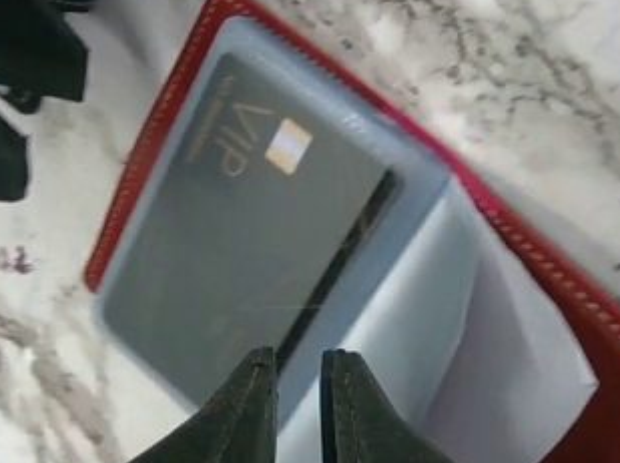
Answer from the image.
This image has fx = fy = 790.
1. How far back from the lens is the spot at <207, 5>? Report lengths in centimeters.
Roughly 21.2cm.
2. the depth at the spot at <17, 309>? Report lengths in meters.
0.282m from the camera.
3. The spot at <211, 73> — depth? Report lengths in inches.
Estimated at 7.6in.
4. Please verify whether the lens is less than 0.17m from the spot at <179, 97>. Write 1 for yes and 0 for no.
0
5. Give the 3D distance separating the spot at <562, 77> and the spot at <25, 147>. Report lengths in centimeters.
~11.4cm
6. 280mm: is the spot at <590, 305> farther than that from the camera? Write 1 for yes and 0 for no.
0
